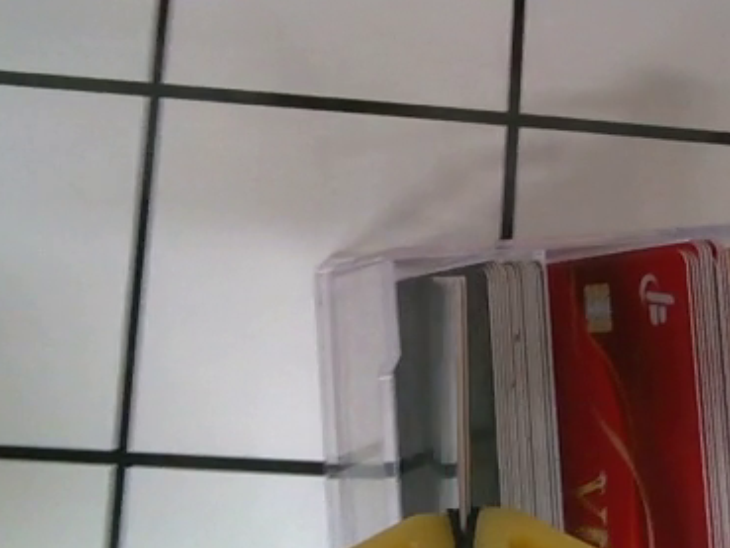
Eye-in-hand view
what is distance of the cards at pixel (638, 422) to the camera
1: 24.2 cm 2: 16.0 cm
2
what is distance of point (695, 531) to the camera
1: 29.0 cm 2: 14.7 cm
2
what is distance of point (4, 42) to the camera
1: 13.2 cm 2: 7.8 cm 3: 22.3 cm
3
what is distance of point (335, 18) to the camera
1: 14.8 cm 2: 50.3 cm 3: 22.2 cm 4: 33.4 cm
3
what is distance of point (78, 533) to the camera
1: 40.4 cm 2: 21.3 cm
2
what is distance of point (705, 246) to the camera
1: 22.1 cm 2: 15.0 cm
2
How far apart are the cards at pixel (638, 422) and point (335, 18) in real space, point to point?
1: 27.9 cm 2: 6.8 cm 3: 56.7 cm 4: 13.7 cm
4
Report the depth value at point (558, 497).
1: 4.0 cm 2: 15.6 cm 3: 6.3 cm 4: 9.9 cm
2
